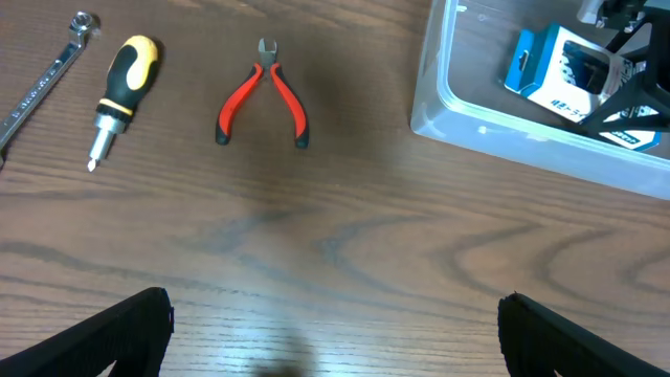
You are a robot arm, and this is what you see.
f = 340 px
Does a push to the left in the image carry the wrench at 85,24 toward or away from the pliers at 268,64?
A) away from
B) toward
A) away from
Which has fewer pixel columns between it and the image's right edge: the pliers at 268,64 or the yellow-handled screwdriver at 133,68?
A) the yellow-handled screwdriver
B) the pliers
B) the pliers
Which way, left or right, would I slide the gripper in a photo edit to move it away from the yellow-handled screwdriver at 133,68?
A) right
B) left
A) right
